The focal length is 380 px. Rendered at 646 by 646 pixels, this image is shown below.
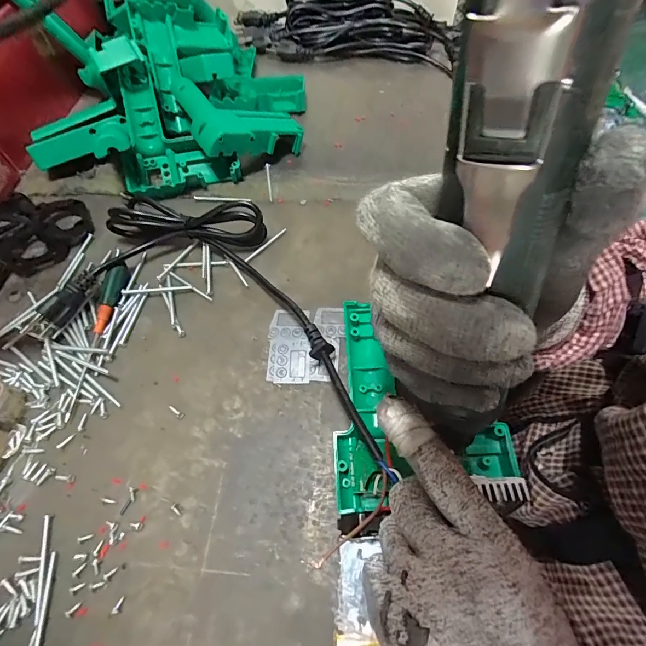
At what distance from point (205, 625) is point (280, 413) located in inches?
5.36

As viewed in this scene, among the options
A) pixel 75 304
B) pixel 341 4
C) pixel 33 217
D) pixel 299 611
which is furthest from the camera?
pixel 341 4

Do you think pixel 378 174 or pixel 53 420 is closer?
pixel 53 420

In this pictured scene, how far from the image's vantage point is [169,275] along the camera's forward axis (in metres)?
0.360

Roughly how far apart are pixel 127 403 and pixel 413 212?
277 mm

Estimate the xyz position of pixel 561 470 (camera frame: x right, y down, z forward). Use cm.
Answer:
(23.2, 14.4, 36.7)

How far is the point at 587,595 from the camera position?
1.076 feet

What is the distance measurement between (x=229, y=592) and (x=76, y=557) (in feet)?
0.337

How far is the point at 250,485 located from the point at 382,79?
1.740 ft

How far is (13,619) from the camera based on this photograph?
0.231 meters

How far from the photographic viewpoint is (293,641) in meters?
0.223

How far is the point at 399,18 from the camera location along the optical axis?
1.751ft

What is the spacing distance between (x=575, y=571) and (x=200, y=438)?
0.347 meters

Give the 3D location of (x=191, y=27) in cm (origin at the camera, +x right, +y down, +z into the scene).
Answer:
(-16.8, -37.7, 48.8)

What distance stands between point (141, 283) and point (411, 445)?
0.962 ft

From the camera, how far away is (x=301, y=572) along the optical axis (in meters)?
0.240

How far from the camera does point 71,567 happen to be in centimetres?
24.4

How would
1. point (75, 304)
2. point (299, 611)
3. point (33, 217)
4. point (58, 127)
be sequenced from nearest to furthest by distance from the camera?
point (299, 611) → point (75, 304) → point (33, 217) → point (58, 127)

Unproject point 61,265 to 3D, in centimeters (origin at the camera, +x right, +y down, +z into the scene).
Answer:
(-25.8, -5.7, 37.6)

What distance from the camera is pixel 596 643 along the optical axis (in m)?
0.323

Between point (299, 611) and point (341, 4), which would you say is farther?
point (341, 4)

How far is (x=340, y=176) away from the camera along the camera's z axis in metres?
0.426

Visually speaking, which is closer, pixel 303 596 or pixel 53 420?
pixel 303 596
